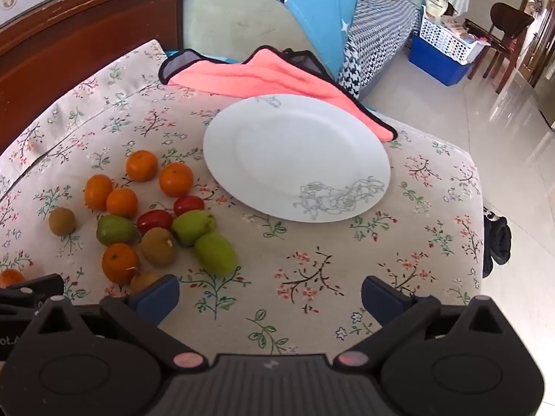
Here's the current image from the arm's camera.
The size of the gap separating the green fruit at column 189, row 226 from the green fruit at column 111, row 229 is 0.03 metres.
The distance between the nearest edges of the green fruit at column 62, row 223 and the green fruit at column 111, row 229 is 0.04 metres.
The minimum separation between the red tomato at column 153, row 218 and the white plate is 0.06 metres.
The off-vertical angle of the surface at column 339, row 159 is 87°.
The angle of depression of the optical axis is 53°.
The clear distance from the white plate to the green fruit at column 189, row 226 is 0.03 metres.
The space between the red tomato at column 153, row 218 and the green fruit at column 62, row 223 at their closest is 0.07 metres.
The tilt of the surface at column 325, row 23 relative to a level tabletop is 83°.
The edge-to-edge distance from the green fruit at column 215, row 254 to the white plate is 0.05 metres.
